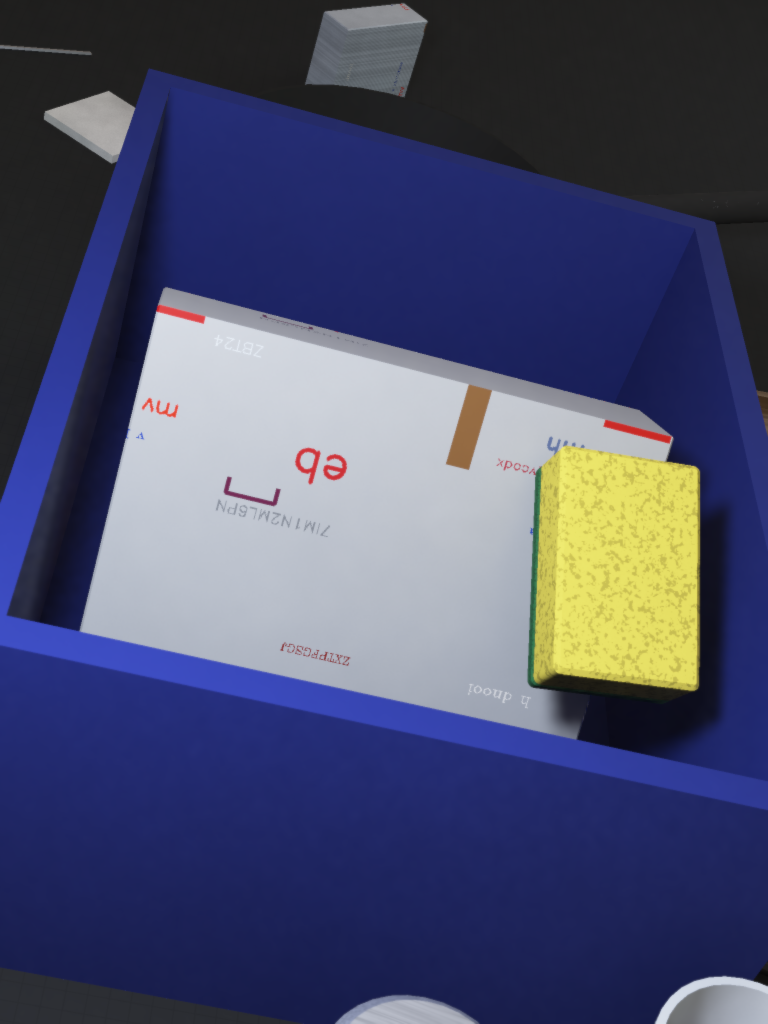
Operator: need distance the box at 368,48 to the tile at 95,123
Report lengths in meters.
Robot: roughly 0.220 m
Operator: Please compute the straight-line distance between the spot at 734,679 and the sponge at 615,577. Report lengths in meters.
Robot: I'd say 0.075 m.
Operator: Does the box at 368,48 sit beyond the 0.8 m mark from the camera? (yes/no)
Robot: yes
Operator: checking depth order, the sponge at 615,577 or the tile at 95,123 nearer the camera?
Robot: The sponge is the nearer one.
